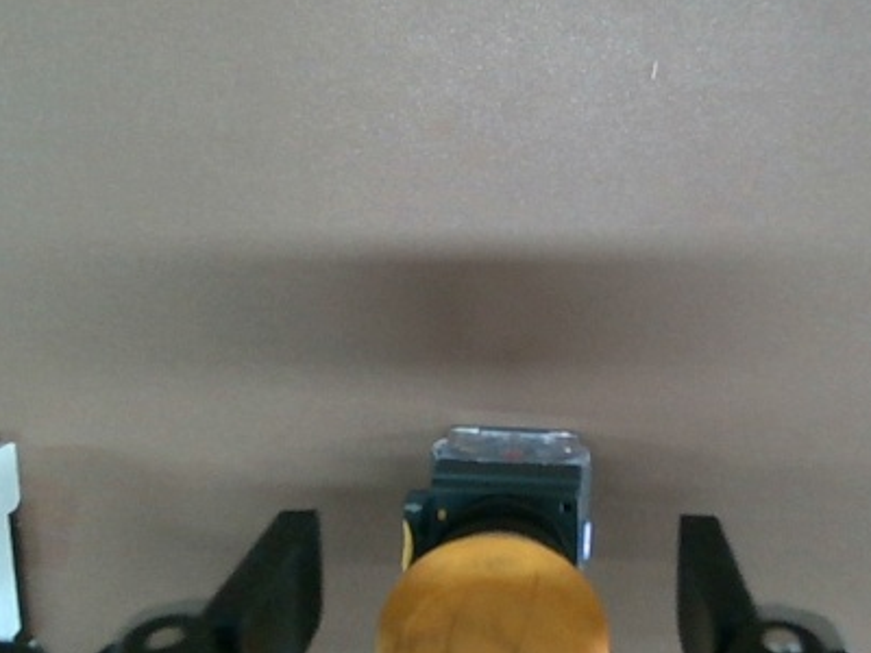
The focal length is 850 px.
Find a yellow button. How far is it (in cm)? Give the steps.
Pixel: (495, 630)
Endpoints: (377, 647), (608, 647)
Size in the image = 608 - 377 = 231 px
Real size ~ 3.8 cm
Distance = focal length * real size / size in the image = 850 * 3.8 / 231 = 14.0 cm
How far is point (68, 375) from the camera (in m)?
0.209
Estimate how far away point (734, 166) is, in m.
0.208
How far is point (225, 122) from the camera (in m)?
0.205
